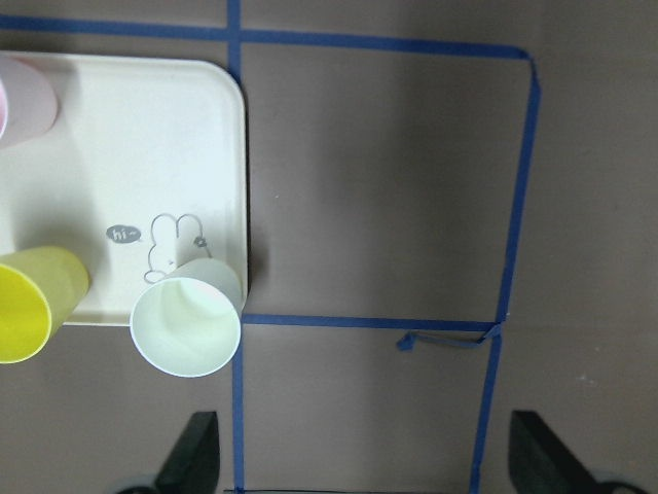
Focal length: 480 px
**Question:** right shift needed to reach the small drawing located at (121, 234)? Answer yes or no.
**Answer:** no

**Question:** If the gripper moves 7 inches in the direction it points, is it still short of the small drawing located at (121, 234), or not? Answer yes or no.
**Answer:** yes

